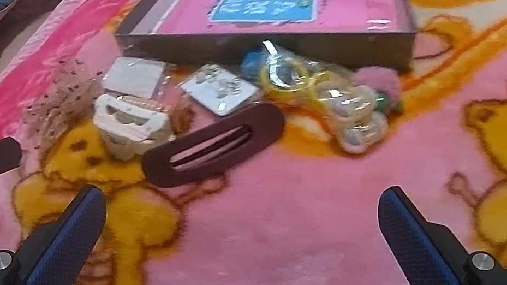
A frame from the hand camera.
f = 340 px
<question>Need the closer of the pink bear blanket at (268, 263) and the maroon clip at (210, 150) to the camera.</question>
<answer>The pink bear blanket, by the look of it.</answer>
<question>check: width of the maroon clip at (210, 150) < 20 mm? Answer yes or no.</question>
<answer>no</answer>
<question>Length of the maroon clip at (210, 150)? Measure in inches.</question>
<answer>That's around 4.3 in.</answer>
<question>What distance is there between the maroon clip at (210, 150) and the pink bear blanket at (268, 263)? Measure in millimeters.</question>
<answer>Roughly 87 mm.</answer>
